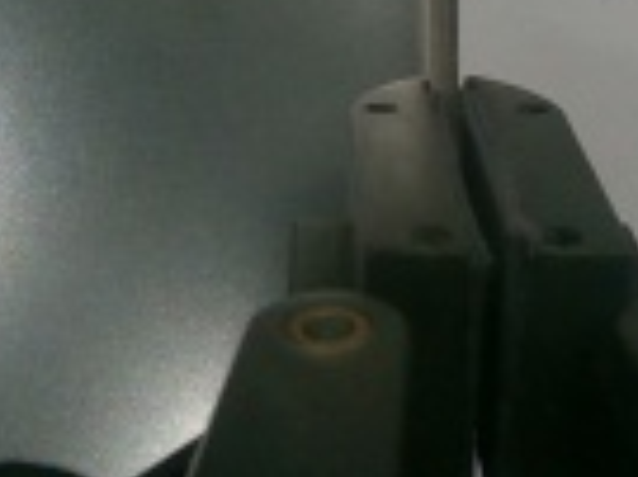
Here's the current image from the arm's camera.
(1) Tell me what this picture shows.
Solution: A blurry close-up shows dark gripper parts, with a thin upright rod at the top of the jaws, against a grey, slightly shiny surface and a paler area on the right.
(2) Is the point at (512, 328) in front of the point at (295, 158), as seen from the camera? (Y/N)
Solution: Y.
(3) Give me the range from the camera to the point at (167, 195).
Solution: 10.1 cm.
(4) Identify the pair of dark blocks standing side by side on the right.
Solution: They look like the two jaws of a gripper.
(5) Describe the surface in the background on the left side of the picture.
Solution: A smooth, grey, slightly shiny surface
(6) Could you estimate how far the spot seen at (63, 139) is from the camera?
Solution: 10.1 cm.
